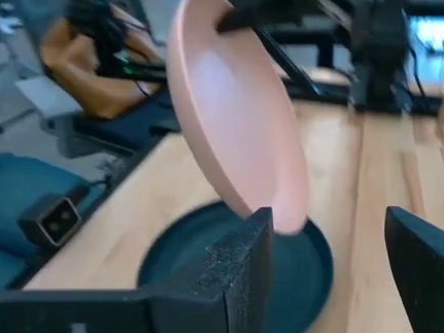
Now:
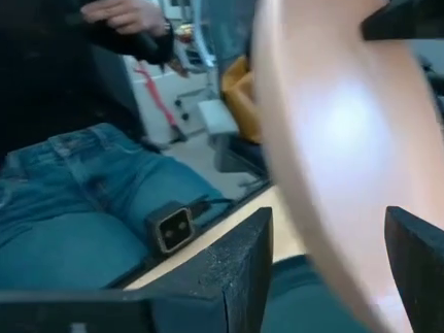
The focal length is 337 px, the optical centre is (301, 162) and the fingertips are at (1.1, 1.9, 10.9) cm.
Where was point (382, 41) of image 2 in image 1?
[232, 31]
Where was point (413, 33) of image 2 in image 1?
[253, 23]
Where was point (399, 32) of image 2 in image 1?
[243, 24]
